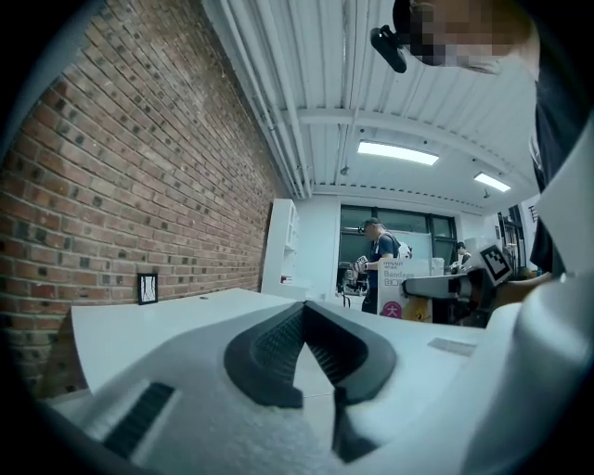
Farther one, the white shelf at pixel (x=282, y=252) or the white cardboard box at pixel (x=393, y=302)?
The white shelf
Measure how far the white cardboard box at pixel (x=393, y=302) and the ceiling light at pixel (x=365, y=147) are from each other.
194.1 centimeters
